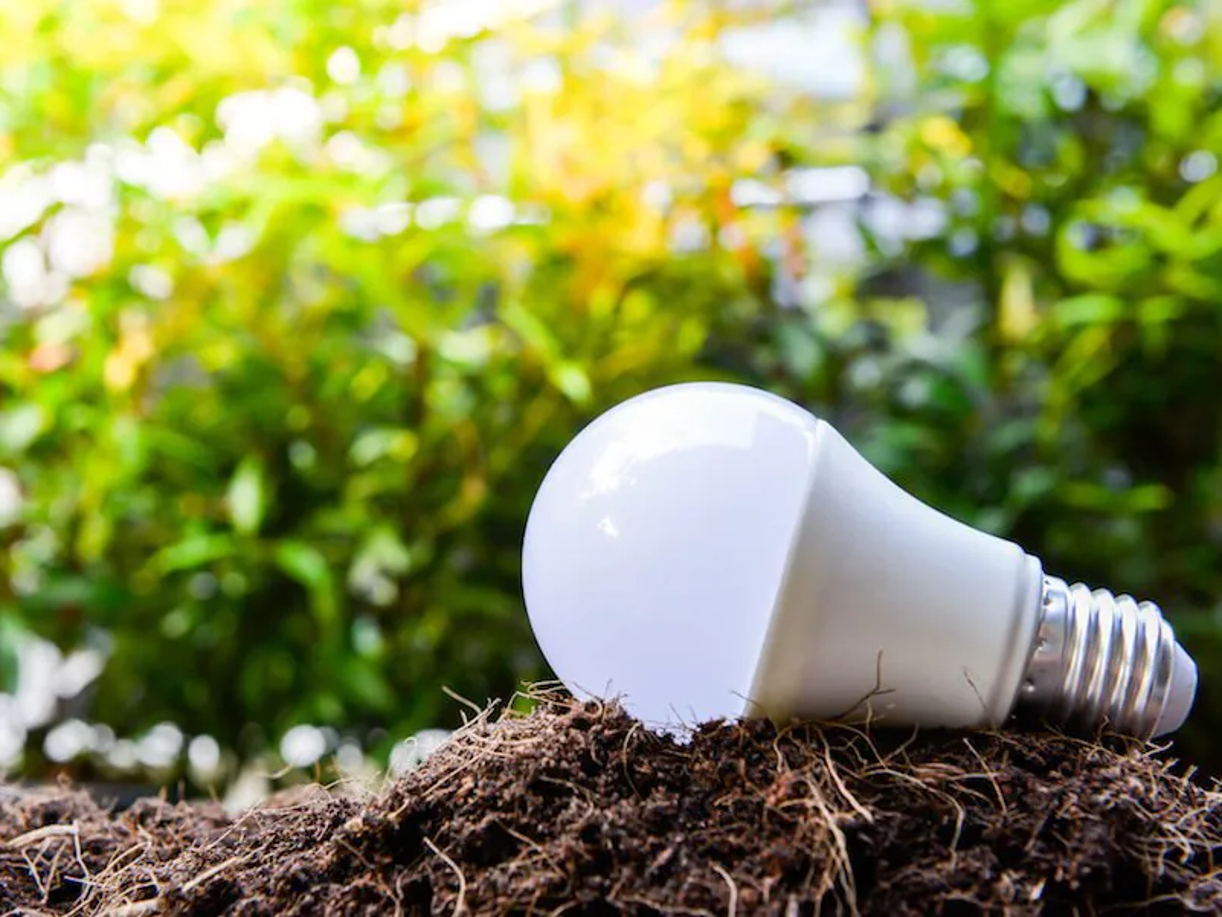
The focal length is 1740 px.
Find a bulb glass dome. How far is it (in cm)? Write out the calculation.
Pixel: (667, 548)
Edge pixels: (609, 694), (731, 386)
Size in pixels = sqrt((731 - 609)^2 + (694 - 386)^2) = 331 px
Physical size: about 5.5 cm
Depth = focal length * physical size / size in pixels = 1740 * 5.5 / 331 = 28.9 cm
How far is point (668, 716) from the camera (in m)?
0.301
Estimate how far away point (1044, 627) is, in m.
0.293
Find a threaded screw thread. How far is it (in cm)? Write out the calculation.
Pixel: (1097, 661)
Edge pixels: (1039, 626), (1164, 704)
Size in pixels = sqrt((1164 - 1039)^2 + (704 - 626)^2) = 147 px
Physical size: about 2.5 cm
Depth = focal length * physical size / size in pixels = 1740 * 2.5 / 147 = 29.6 cm
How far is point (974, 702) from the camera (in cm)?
29.2
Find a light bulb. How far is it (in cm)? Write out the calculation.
Pixel: (810, 585)
Edge pixels: (531, 511), (1195, 685)
Size in pixels = sqrt((1195 - 531)^2 + (685 - 511)^2) = 686 px
Physical size: about 11.4 cm
Depth = focal length * physical size / size in pixels = 1740 * 11.4 / 686 = 28.9 cm
